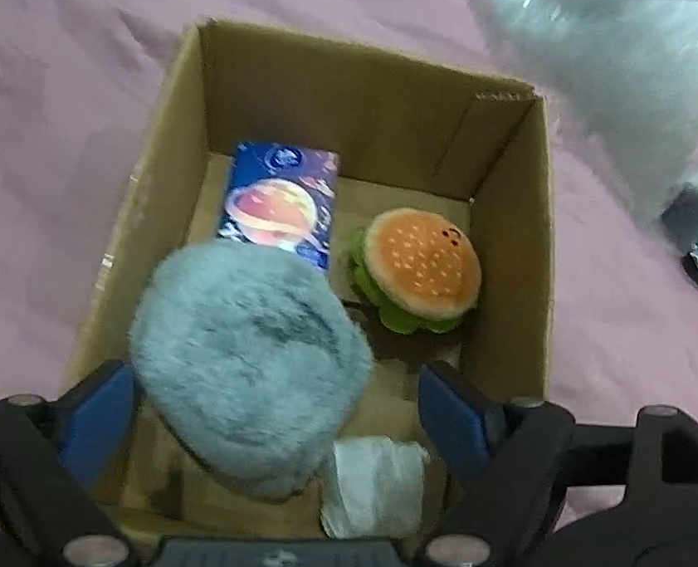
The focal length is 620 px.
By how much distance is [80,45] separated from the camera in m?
0.315

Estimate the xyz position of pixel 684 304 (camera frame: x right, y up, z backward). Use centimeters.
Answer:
(20.3, -1.7, -33.3)

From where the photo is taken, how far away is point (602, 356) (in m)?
0.311

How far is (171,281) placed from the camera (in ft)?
0.693

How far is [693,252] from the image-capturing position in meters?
0.331

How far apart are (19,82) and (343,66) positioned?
192 millimetres

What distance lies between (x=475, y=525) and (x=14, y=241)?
27.5 centimetres

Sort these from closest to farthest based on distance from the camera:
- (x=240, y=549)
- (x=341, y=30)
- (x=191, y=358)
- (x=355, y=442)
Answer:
(x=240, y=549) < (x=191, y=358) < (x=355, y=442) < (x=341, y=30)

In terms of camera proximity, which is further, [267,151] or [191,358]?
[267,151]

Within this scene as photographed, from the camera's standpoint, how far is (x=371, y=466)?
0.239m

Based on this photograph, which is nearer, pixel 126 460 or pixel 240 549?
pixel 240 549

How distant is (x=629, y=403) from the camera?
0.997ft

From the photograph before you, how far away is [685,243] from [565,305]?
0.098 meters

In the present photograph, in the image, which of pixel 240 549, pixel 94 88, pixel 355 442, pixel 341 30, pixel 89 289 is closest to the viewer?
pixel 240 549

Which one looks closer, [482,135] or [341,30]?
[482,135]

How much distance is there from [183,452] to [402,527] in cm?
9.9

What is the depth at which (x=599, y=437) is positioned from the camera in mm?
95

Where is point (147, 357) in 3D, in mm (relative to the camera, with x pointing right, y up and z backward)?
(-68, -26, -201)

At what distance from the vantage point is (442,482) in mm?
269

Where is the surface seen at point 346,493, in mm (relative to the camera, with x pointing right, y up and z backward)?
(0, -83, -234)

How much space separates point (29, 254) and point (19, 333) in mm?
40

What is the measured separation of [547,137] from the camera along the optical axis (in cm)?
23.7

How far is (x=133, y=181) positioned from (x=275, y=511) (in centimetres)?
15.2
